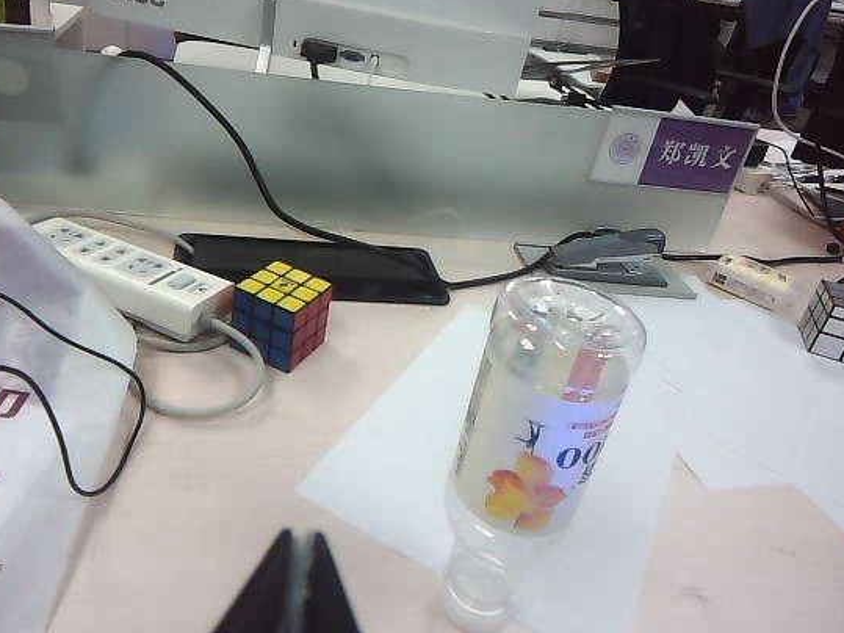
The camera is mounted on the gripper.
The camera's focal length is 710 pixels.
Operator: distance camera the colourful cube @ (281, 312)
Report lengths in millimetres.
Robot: Maybe 533 millimetres.
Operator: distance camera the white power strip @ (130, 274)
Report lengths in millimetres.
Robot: Maybe 564 millimetres.
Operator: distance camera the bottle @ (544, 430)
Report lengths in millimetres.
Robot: Maybe 304 millimetres.
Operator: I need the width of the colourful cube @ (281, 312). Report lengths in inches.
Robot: Roughly 2.9 inches.
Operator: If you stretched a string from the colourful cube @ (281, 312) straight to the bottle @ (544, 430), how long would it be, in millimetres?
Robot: 271 millimetres or so.
